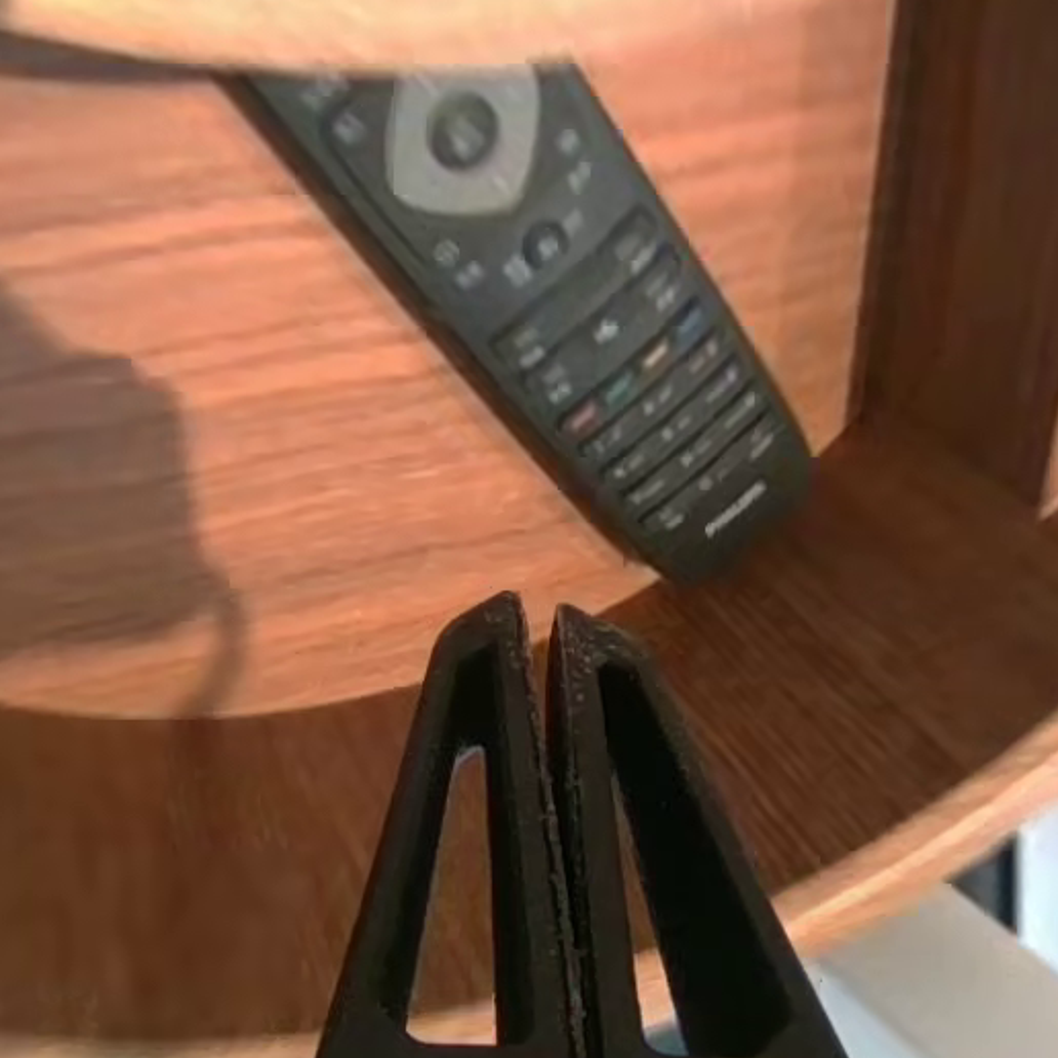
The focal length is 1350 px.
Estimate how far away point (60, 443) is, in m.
0.267
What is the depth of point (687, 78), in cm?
27.0
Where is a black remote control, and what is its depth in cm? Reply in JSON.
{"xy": [476, 165], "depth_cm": 24.4}
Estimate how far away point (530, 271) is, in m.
0.259
